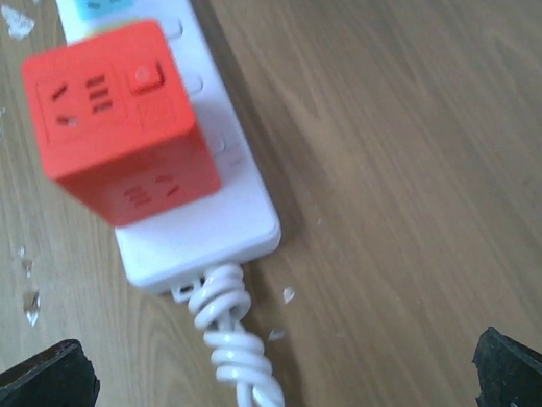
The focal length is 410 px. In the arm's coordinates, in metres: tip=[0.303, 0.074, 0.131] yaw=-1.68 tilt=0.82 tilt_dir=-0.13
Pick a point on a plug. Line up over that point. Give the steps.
Plug: at (120, 139)
Spot straight below the gripper: (279, 369)
Offset right in the picture ≈ -0.060 m
Offset up in the picture ≈ 0.080 m
Picture right, in the arm's axes = (cos(yaw), sin(yaw)) = (cos(-1.68), sin(-1.68)) = (-0.109, -0.994)
Picture up, in the arm's axes = (-sin(yaw), cos(yaw)) = (0.994, -0.109)
Move = offset right × picture right + offset up × picture up = -0.060 × (-0.109, -0.994) + 0.080 × (0.994, -0.109) = (0.086, 0.051) m
New position = tip + move = (0.303, 0.074) + (0.086, 0.051) = (0.389, 0.125) m
Length of the move = √(0.086² + 0.051²) = 0.100 m
Lined up to begin with (within 0.02 m)? 0.100 ≥ 0.02, so no
